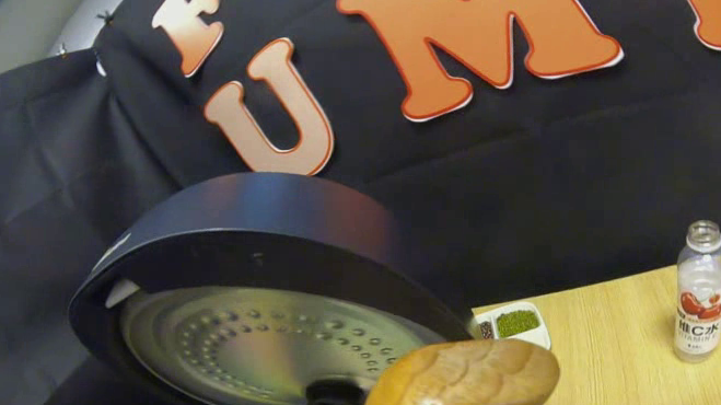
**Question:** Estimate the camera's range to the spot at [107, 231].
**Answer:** 0.767 meters

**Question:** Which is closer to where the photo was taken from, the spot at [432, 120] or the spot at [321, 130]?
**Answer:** the spot at [432, 120]

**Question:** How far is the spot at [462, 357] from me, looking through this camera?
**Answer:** 0.073 meters

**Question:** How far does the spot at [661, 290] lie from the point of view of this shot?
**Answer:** 0.361 meters

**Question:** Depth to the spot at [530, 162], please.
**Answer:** 0.483 meters

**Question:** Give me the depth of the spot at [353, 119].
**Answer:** 0.588 meters

